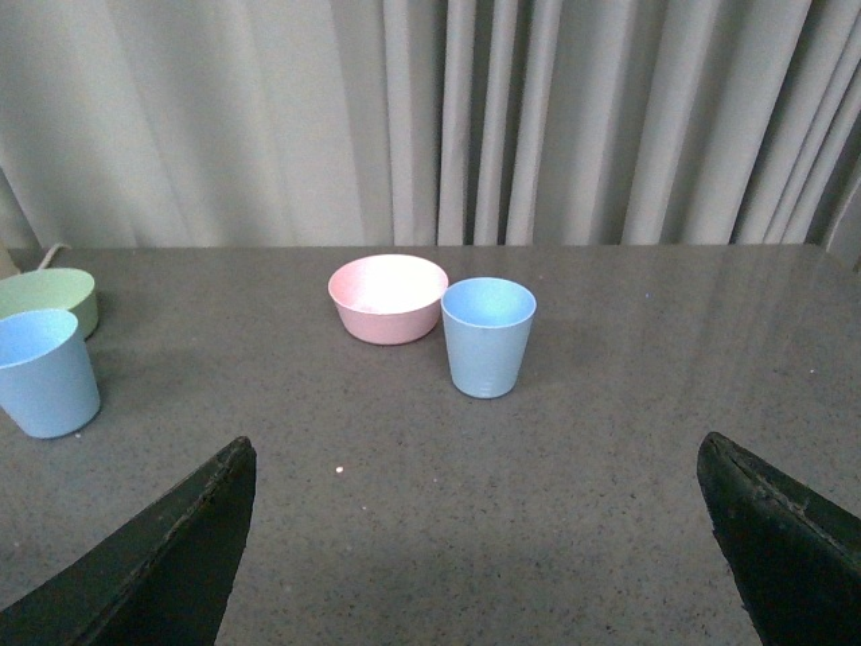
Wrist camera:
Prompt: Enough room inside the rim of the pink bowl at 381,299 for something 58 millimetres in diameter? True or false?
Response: True

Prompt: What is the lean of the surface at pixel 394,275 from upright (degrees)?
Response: 32 degrees

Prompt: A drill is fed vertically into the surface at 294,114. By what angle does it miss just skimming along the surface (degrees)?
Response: 5 degrees

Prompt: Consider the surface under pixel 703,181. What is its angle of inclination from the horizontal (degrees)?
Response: 85 degrees

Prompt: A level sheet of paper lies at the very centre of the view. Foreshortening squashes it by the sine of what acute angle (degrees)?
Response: 33 degrees

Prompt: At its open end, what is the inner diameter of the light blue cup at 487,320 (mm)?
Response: 70 millimetres

